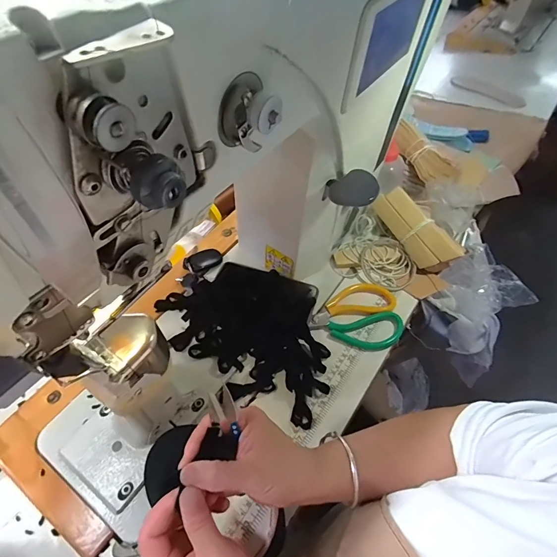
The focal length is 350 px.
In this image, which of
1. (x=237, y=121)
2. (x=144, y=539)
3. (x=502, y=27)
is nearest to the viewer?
(x=237, y=121)

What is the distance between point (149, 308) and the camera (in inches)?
20.09

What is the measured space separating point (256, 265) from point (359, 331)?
188 millimetres

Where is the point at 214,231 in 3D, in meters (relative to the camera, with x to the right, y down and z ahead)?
(-0.110, -0.082, 0.609)

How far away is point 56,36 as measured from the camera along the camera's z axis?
0.12m

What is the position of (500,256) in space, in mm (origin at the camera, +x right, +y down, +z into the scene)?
(1045, -102, 1658)

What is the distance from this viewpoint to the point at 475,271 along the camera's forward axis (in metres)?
0.59

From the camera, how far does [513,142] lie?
0.84m

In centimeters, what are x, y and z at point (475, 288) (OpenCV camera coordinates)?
(33.4, 1.7, 59.7)

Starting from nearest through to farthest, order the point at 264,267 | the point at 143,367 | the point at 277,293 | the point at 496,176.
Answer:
the point at 143,367, the point at 277,293, the point at 264,267, the point at 496,176

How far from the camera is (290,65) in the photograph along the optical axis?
8.24 inches

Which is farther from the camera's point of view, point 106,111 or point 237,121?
point 237,121

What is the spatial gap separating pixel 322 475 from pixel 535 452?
0.16 metres

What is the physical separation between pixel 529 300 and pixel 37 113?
0.67 metres

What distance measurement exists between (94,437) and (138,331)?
0.19 m

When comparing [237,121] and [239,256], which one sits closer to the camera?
[237,121]

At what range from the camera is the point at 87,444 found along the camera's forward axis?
403mm

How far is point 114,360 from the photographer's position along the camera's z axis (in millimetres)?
291

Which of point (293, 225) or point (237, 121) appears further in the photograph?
point (293, 225)

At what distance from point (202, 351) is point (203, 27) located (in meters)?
0.39

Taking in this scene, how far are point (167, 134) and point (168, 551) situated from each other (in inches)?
11.29

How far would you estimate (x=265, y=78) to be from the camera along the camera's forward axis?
20.1 cm

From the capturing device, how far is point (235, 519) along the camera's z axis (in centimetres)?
37.4
